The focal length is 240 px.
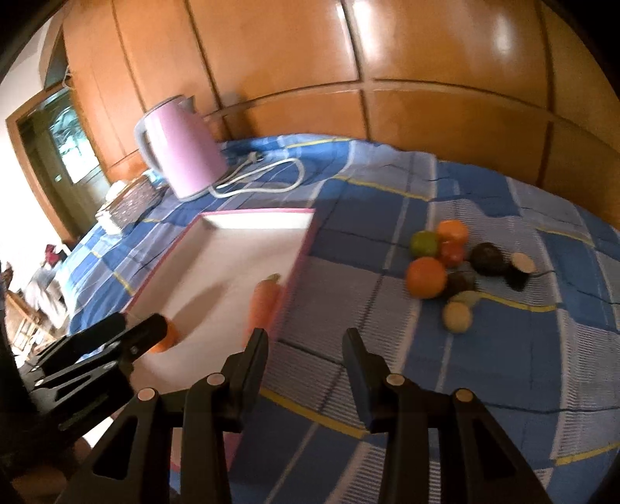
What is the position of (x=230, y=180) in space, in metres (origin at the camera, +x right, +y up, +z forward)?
(-0.166, 0.203, 0.489)

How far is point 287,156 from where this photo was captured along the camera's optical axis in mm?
514

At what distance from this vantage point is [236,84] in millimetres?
431

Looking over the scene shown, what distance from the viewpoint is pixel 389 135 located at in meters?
0.402

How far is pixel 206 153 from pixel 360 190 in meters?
0.339

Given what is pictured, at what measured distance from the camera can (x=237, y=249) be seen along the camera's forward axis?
0.298 meters

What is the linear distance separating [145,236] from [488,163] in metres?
0.724

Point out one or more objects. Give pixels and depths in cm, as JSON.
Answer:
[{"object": "carrot", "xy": [264, 304], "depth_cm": 19.6}, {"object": "tray", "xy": [260, 212], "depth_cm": 30.4}]

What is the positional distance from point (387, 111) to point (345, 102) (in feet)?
0.282

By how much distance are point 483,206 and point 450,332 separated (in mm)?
220

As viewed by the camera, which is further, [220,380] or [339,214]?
[339,214]

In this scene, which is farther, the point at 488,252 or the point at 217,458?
the point at 488,252

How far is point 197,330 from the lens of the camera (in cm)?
22.1

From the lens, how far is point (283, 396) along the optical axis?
166 millimetres

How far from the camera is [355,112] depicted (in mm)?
394

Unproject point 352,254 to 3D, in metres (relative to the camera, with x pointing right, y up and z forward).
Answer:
(0.054, 0.018, 0.261)

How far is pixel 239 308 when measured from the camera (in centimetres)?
23.1

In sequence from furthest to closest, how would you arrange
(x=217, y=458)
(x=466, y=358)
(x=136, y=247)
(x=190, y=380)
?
1. (x=136, y=247)
2. (x=190, y=380)
3. (x=466, y=358)
4. (x=217, y=458)
